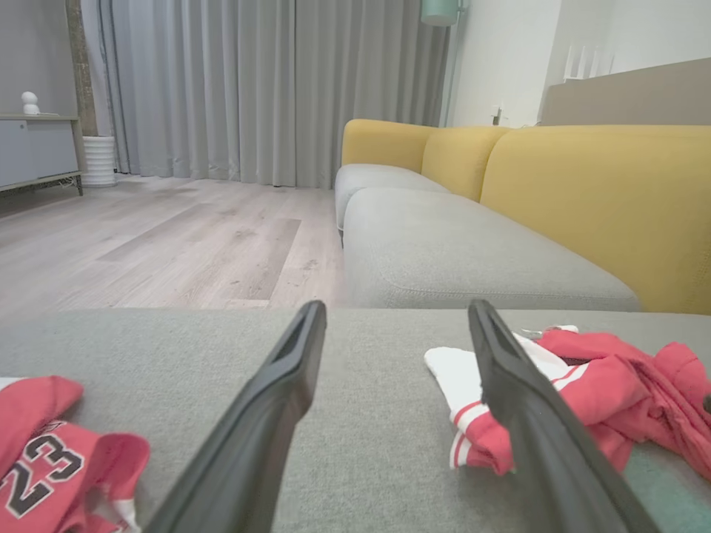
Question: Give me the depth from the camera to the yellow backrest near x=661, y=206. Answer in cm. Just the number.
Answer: 68

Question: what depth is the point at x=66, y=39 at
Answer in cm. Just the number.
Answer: 272

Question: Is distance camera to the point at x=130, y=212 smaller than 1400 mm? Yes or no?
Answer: no

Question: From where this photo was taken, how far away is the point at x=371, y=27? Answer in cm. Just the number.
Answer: 322

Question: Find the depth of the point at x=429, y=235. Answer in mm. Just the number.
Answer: 820

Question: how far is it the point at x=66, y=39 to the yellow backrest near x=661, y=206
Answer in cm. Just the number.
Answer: 367

